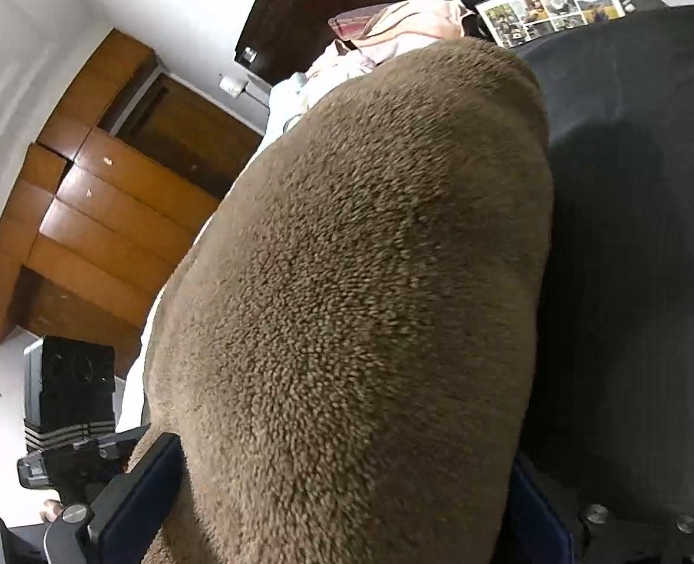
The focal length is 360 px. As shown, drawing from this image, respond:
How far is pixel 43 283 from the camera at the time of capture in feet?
9.136

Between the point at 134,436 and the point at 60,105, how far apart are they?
12.300 ft

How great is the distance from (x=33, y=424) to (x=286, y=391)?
231 millimetres

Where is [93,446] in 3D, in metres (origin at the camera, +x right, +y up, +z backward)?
(-0.136, -0.082, -0.145)

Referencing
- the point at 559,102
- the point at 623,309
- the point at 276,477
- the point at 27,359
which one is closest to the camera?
the point at 276,477

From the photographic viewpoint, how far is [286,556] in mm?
59

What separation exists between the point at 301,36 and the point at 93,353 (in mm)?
1641

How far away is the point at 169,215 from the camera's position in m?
3.039

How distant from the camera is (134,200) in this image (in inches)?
112.70

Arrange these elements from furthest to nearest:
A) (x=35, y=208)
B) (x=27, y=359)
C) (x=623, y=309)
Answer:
(x=35, y=208), (x=27, y=359), (x=623, y=309)

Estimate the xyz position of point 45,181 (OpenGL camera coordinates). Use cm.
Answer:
(-274.1, 105.9, -242.4)

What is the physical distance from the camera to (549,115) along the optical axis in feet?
0.531

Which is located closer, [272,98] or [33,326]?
[272,98]

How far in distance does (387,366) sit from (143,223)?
3.477 meters

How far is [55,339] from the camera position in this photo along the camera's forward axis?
0.207m

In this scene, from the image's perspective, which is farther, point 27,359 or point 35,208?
point 35,208

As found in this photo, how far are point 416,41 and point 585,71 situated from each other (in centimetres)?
75.8

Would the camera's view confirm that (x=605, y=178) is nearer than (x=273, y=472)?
No

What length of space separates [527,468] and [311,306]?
0.072 meters

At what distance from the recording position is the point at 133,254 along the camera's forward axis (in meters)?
2.965

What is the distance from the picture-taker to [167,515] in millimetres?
80

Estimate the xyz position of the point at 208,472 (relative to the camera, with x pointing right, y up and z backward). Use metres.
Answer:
(-0.035, -0.047, -0.078)

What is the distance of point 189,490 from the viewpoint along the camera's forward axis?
82 mm
